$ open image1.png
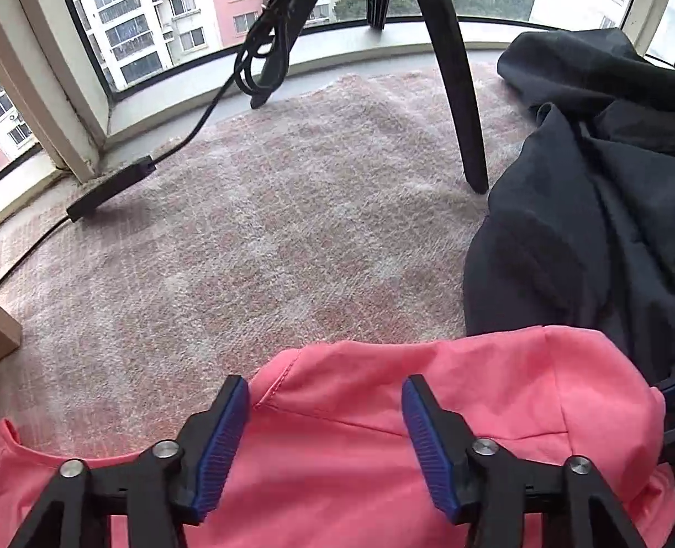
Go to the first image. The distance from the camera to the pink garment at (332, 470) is eleven centimetres.
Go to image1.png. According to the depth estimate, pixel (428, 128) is twenty-two centimetres from the camera.
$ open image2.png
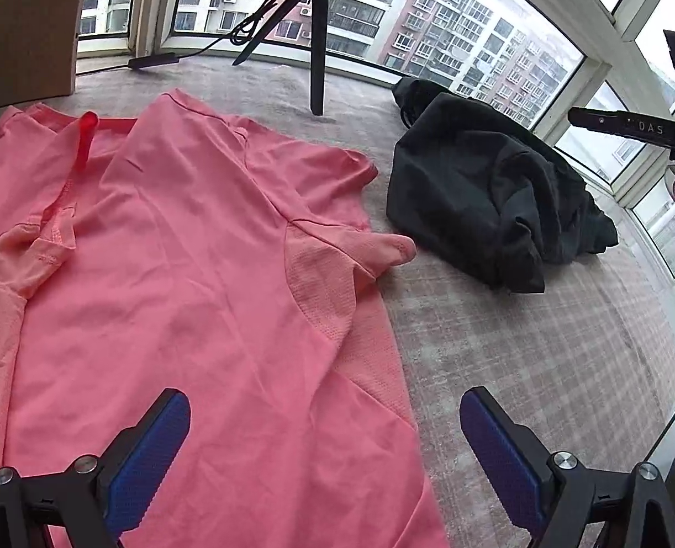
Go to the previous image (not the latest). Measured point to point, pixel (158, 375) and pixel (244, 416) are six centimetres apart.
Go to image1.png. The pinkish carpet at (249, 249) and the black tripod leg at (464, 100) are fourteen centimetres apart.
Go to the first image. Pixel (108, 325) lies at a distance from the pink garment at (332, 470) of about thirteen centimetres.
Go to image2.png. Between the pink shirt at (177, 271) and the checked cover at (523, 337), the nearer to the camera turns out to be the pink shirt.
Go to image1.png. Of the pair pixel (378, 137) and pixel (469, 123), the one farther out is pixel (378, 137).
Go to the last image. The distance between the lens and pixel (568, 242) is forty centimetres.
